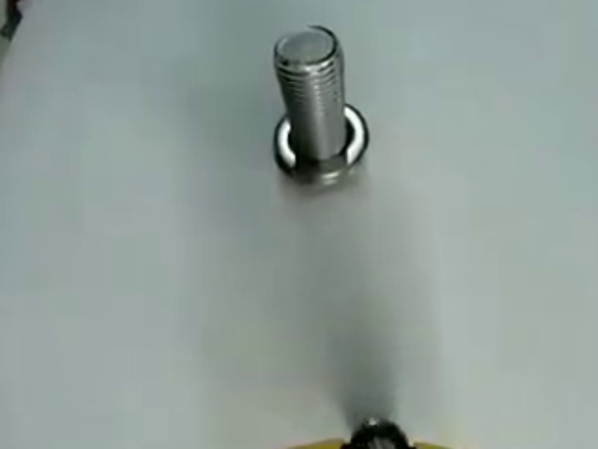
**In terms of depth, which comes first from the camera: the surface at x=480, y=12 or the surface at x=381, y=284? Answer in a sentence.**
Looking at the surface at x=480, y=12 and the surface at x=381, y=284, what sits nearer the lens is the surface at x=381, y=284.

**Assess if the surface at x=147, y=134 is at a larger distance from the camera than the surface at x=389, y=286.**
yes

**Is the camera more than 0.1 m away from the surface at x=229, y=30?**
yes

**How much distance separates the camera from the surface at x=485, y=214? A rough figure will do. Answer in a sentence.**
Looking through the camera, the surface at x=485, y=214 is about 0.14 m away.

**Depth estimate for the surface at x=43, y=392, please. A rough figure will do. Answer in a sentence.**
The surface at x=43, y=392 lies at roughly 0.14 m from the camera.

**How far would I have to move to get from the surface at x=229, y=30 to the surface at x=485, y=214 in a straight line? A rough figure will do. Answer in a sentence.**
The Euclidean distance from the surface at x=229, y=30 to the surface at x=485, y=214 measures 0.16 m.

